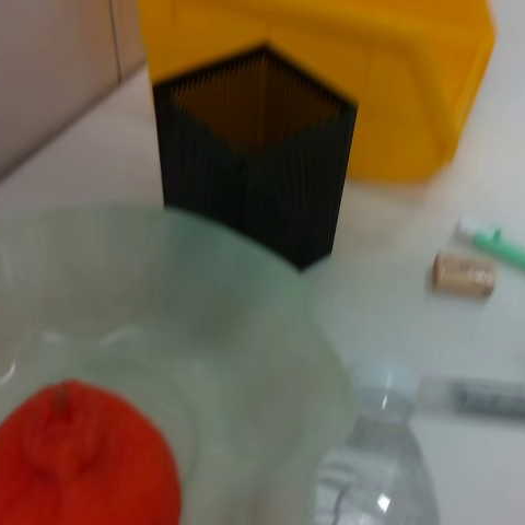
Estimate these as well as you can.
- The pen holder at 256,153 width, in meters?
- 0.106 m
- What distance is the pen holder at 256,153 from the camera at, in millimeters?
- 290 mm
